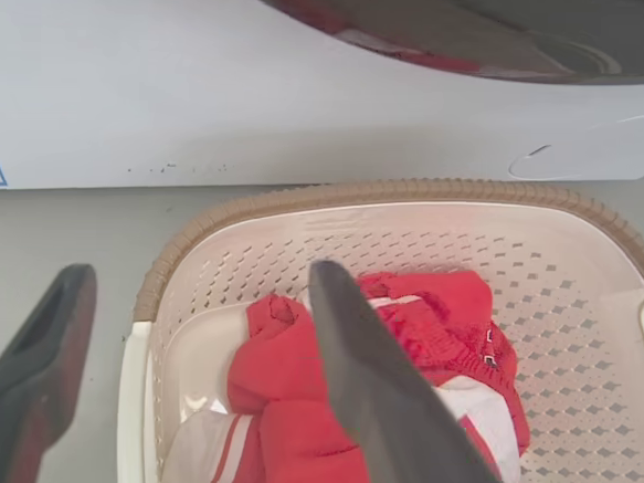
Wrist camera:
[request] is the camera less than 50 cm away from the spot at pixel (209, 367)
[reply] yes
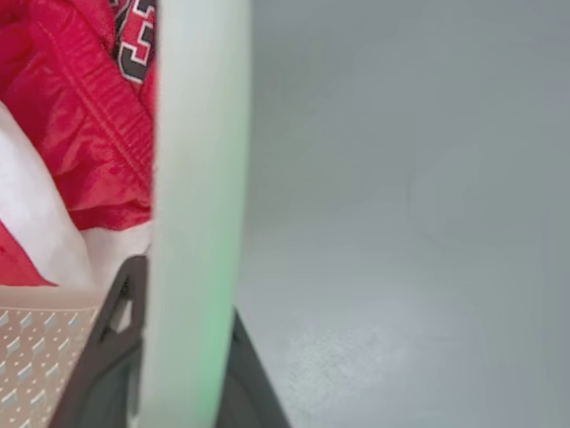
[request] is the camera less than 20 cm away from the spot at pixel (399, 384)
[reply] no
